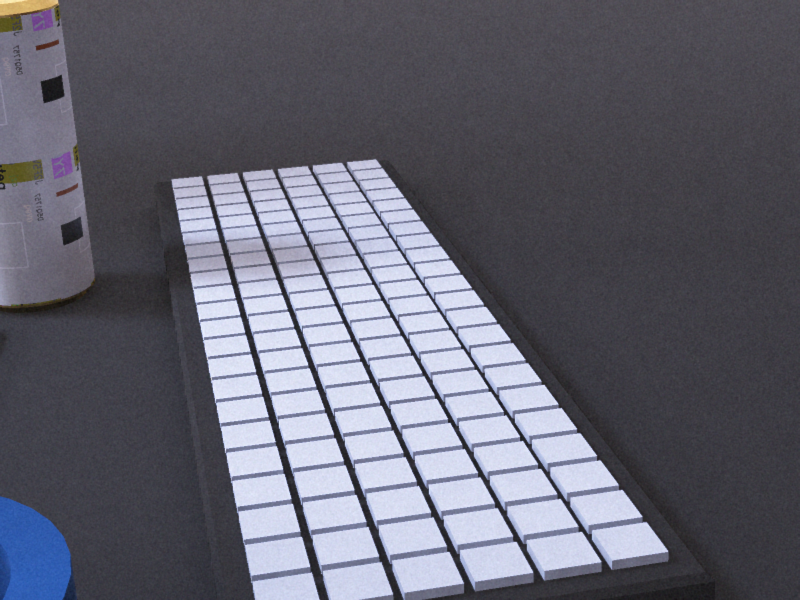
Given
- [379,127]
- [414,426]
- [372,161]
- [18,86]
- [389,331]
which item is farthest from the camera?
[379,127]

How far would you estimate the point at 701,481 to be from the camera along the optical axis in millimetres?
439

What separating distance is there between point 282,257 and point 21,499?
19.3 centimetres

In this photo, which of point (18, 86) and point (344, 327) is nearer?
point (344, 327)

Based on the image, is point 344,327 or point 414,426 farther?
point 344,327

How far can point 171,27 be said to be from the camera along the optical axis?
4.149ft

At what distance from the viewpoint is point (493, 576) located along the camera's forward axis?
0.362 m

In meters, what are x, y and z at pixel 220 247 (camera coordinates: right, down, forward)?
(-0.082, -0.024, 0.622)

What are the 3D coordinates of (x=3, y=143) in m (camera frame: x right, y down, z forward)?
(-0.165, -0.065, 0.571)

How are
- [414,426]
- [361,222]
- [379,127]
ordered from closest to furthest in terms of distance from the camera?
[414,426] < [361,222] < [379,127]

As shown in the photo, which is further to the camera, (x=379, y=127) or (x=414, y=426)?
(x=379, y=127)

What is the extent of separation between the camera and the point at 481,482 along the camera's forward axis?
409mm

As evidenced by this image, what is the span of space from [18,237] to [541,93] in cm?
46.6

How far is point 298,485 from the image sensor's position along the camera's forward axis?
412 mm

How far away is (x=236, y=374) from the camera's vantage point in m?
0.491

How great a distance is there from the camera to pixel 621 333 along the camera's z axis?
1.815 feet

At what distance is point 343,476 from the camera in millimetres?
417

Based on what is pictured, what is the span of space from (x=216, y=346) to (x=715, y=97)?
20.38 inches

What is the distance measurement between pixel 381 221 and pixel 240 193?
86 mm

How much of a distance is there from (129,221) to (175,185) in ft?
0.101

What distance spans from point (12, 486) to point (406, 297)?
0.582 feet

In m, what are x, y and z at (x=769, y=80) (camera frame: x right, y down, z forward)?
(0.259, -0.154, 0.961)

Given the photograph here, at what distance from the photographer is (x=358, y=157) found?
81.8 cm
